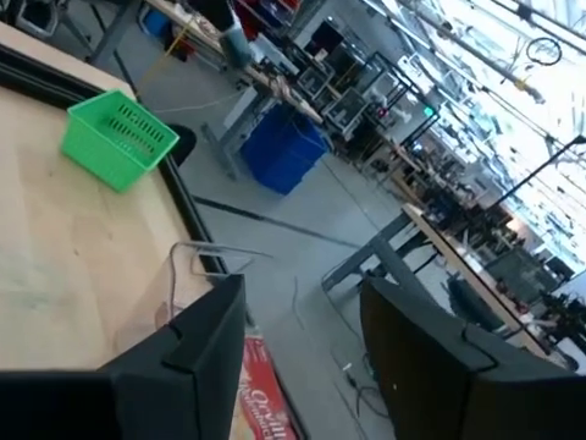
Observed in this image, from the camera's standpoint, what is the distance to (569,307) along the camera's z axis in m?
2.527

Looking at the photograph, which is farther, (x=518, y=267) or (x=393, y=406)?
(x=518, y=267)

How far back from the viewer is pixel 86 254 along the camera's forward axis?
375 millimetres

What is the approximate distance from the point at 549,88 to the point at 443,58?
3.766 feet

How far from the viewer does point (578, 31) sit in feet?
12.275

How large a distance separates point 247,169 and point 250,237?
3.228ft

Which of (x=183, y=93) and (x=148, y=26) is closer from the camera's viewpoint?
(x=183, y=93)

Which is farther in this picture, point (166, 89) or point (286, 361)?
point (166, 89)

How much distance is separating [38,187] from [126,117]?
0.695 feet

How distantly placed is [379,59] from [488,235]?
9.302 feet

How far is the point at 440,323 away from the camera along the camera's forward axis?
7.7 cm

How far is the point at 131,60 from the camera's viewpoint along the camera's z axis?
10.182 ft

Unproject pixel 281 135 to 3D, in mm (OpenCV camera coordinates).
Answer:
(-102, -680, 3170)

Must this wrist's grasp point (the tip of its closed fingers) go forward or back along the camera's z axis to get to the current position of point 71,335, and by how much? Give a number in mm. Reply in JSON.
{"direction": "forward", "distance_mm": 196}

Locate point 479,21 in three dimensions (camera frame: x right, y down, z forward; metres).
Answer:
(2.070, -2.222, 4.560)

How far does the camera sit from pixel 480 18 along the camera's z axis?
14.933 feet

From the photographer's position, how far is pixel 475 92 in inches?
181.36

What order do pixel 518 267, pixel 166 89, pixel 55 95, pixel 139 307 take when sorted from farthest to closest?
1. pixel 166 89
2. pixel 518 267
3. pixel 55 95
4. pixel 139 307

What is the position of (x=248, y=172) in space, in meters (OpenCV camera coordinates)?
(-0.381, -0.392, 3.283)

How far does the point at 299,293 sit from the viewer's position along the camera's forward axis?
2.453 meters

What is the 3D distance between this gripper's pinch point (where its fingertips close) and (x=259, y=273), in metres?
2.199

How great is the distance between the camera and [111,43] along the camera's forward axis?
87.91 inches

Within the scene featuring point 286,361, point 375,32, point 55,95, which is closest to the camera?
point 55,95

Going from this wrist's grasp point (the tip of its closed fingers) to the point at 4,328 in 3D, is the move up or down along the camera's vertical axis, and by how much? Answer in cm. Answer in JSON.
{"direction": "down", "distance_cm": 6.0}

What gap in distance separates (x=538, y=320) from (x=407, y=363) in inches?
109.79

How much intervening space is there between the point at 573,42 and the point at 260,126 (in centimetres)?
299.2

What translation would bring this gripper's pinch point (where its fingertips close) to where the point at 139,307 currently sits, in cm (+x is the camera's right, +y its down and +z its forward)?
(-15.1, 6.5, 26.1)
